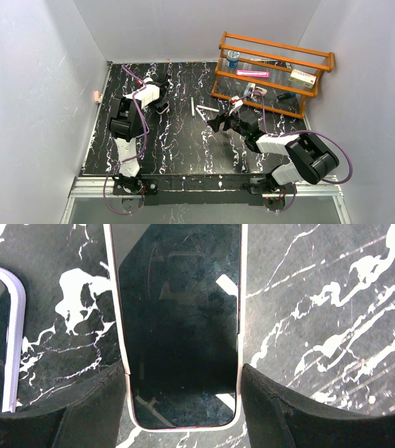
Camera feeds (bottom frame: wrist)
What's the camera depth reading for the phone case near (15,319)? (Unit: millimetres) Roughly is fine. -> 115 millimetres
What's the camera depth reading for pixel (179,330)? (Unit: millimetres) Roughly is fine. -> 126 millimetres
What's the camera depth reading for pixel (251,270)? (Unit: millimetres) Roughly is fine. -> 147 millimetres
